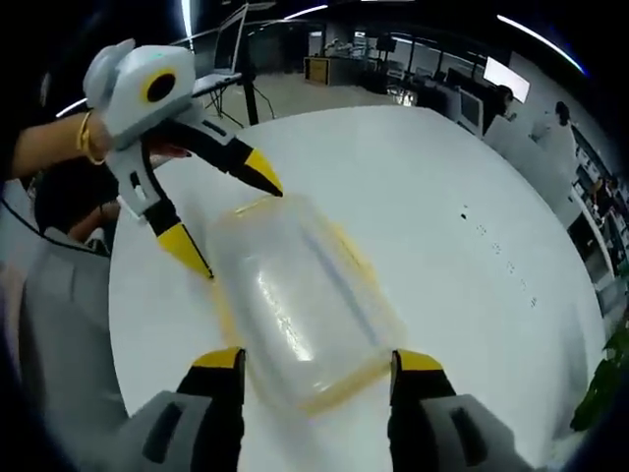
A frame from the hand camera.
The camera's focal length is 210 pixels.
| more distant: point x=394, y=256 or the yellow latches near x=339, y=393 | point x=394, y=256 |
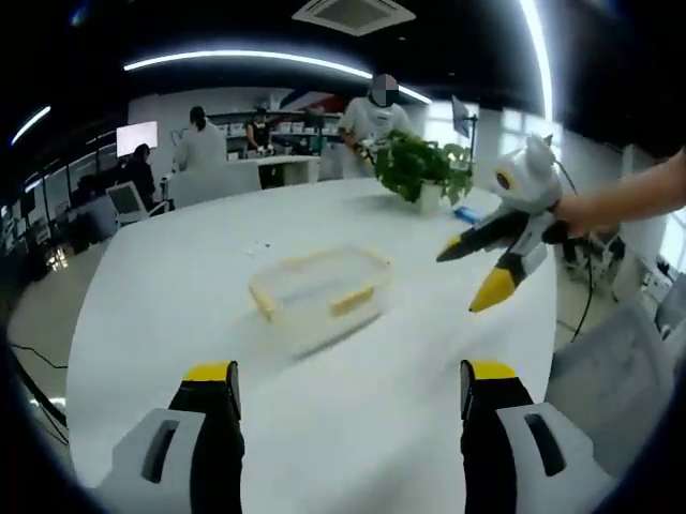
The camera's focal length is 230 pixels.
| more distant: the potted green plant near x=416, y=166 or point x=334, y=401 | potted green plant near x=416, y=166 |
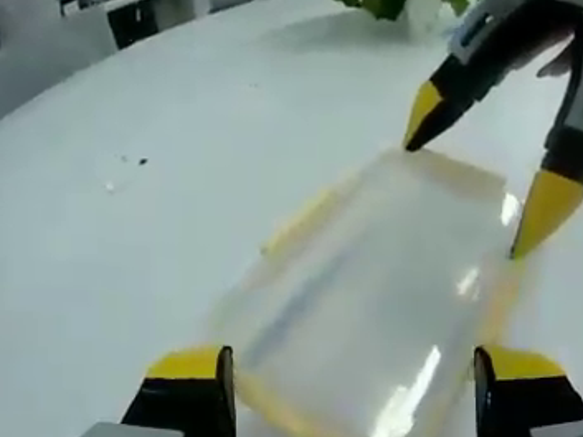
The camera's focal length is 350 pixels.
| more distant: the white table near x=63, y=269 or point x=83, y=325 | white table near x=63, y=269 |
